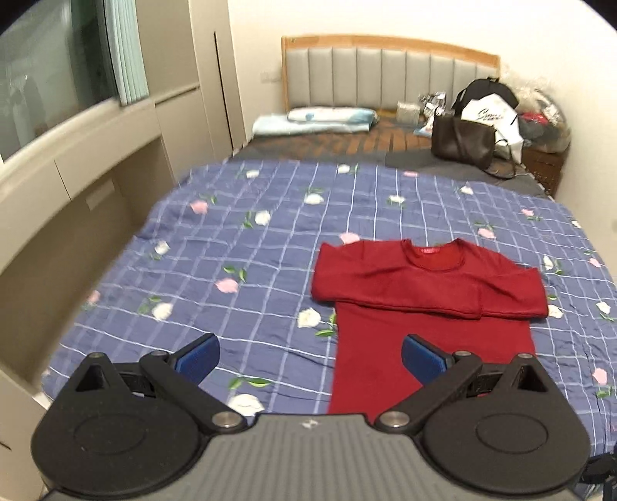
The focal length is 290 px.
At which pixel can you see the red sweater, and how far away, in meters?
(428, 308), 0.506 meters

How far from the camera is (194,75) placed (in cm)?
144.3

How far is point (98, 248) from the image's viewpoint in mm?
1503

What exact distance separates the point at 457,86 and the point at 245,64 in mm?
1618

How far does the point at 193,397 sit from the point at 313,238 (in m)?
0.654

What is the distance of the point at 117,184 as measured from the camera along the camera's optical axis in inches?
62.33

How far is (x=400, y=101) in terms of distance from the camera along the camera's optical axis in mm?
1604

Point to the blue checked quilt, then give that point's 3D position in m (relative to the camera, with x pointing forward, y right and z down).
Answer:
(239, 246), at (0.704, -0.180, -0.052)

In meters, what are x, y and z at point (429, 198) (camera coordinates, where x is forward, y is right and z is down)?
(0.803, 0.361, -0.210)

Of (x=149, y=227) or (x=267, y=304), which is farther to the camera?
(x=149, y=227)

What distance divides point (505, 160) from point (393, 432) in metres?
1.537

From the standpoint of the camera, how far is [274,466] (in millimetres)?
45

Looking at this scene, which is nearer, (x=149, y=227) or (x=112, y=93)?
(x=149, y=227)

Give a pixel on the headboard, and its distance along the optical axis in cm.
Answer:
(390, 73), 149.7 cm

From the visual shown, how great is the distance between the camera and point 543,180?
60.70 inches

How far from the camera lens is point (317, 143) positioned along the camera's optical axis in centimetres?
128.4

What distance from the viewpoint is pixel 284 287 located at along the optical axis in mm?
598

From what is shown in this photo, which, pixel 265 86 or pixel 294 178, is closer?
pixel 294 178

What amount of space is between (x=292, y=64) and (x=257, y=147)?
33.23 inches

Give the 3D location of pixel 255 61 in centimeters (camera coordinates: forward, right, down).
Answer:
(180.8, -44.5, -163.9)
